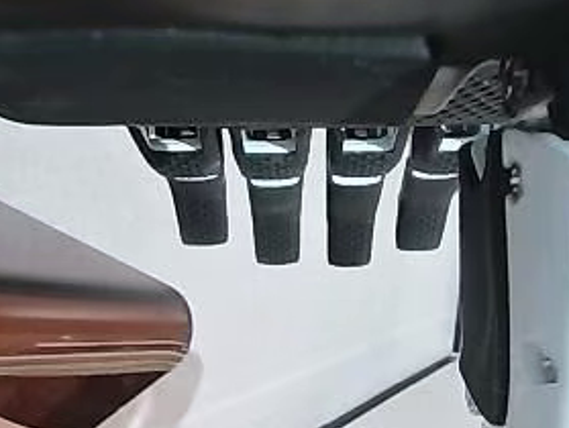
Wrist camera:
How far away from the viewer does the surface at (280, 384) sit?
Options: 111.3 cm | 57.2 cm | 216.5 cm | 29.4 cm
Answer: 111.3 cm
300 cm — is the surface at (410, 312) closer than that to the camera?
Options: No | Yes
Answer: Yes
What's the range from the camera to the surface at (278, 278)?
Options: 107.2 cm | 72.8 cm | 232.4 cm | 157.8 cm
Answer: 107.2 cm
